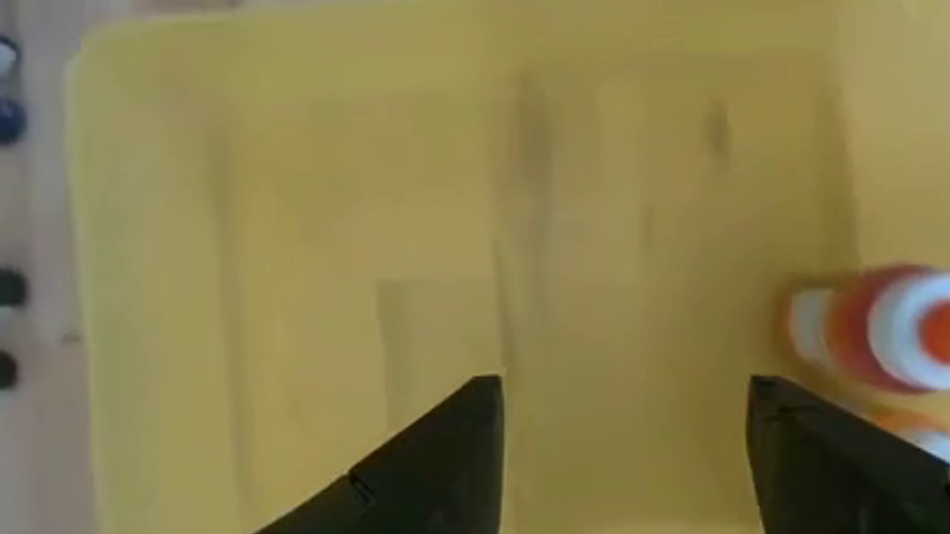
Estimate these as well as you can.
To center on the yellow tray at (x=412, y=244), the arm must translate left.
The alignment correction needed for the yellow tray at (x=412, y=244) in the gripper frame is 7cm to the left and 3cm down.
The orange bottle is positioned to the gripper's right.
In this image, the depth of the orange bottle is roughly 18cm.
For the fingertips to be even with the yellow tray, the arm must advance 17cm.
